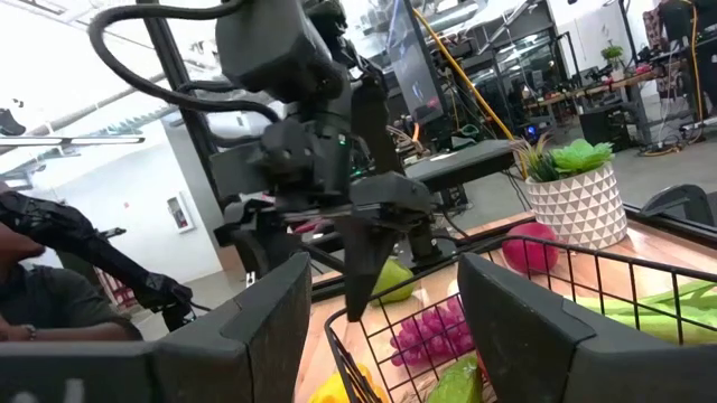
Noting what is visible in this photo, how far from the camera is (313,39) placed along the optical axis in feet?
0.773

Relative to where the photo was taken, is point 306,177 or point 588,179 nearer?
point 306,177

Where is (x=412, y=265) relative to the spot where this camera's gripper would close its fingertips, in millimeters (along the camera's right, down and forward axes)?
(108, 112, 646)

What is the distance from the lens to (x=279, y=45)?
8.89 inches

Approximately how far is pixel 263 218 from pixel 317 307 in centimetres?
50.6

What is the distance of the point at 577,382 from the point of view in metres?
0.058

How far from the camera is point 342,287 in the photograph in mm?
802

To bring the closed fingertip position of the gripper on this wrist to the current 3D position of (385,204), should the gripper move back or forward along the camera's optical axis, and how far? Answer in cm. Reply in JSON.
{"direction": "forward", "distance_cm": 12.8}

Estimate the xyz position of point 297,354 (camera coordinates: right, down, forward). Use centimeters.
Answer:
(-1.4, 3.6, 8.7)

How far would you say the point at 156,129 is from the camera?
4419 mm

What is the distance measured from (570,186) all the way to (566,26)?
529.0 centimetres

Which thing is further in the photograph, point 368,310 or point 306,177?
point 368,310

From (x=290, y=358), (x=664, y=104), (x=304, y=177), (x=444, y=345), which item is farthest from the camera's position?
(x=664, y=104)

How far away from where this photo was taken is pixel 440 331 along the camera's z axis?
0.418 meters

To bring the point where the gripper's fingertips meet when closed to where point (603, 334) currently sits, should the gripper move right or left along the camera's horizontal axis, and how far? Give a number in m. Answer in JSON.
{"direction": "right", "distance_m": 0.030}

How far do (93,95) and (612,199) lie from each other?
15.750ft

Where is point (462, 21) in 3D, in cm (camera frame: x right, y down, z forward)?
(145.7, -248.1, 492.6)

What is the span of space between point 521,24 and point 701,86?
217.6 centimetres

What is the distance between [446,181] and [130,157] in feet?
15.003

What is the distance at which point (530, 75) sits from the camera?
482.7 centimetres

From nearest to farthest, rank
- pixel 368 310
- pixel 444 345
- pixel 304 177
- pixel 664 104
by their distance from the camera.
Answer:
pixel 304 177, pixel 444 345, pixel 368 310, pixel 664 104

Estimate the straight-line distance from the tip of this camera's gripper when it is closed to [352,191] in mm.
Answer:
144

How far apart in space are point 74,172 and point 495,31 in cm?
571.4

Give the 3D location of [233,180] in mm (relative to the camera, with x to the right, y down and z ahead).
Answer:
(-84, -15, 248)

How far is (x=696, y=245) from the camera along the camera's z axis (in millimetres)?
492

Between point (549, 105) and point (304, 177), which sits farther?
point (549, 105)

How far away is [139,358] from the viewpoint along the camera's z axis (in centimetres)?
3.4
